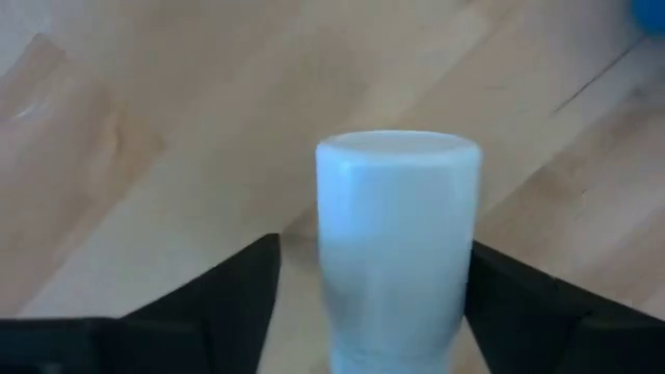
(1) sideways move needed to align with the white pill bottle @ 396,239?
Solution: 0.3 centimeters right
